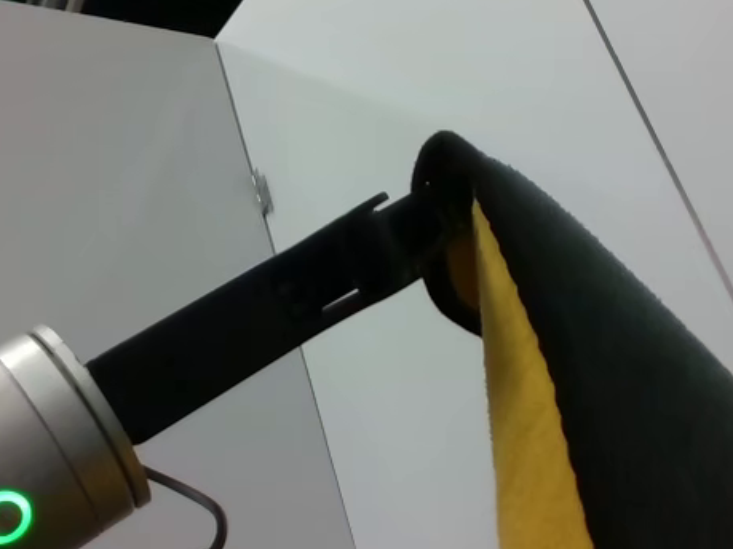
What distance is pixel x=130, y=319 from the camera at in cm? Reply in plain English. Its depth is about 78.0 centimeters.
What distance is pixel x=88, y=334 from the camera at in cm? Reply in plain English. Its depth is about 75.1 centimeters.
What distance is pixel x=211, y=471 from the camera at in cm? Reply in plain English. Its depth is about 74.9 centimeters.
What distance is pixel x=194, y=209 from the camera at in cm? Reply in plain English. Its depth is about 88.1 centimeters.
